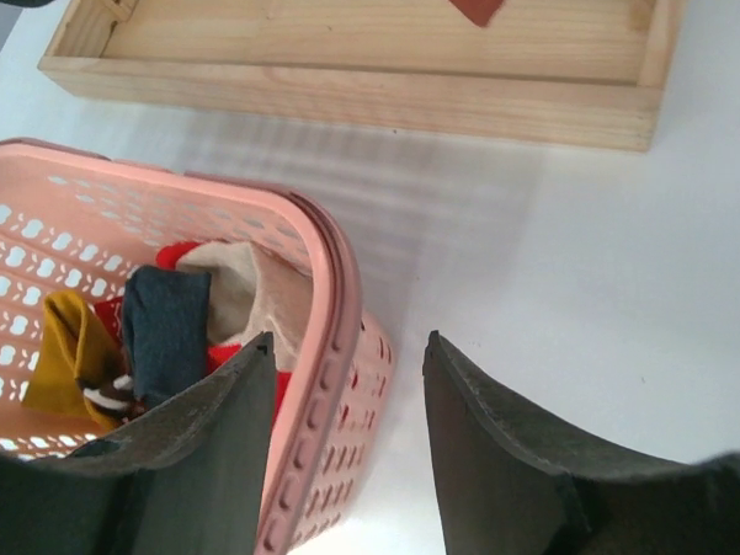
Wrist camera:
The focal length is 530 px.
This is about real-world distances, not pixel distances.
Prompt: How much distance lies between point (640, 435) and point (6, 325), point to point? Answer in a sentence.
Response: Measured in 3D, the distance from point (640, 435) to point (6, 325) is 410 mm.

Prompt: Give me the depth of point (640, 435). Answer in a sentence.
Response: The range from the camera to point (640, 435) is 309 mm.

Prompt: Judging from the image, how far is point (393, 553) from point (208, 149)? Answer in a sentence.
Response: A string stretched from point (393, 553) to point (208, 149) would measure 371 mm.

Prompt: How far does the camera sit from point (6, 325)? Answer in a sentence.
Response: Relative to the camera, point (6, 325) sits at a depth of 351 mm.

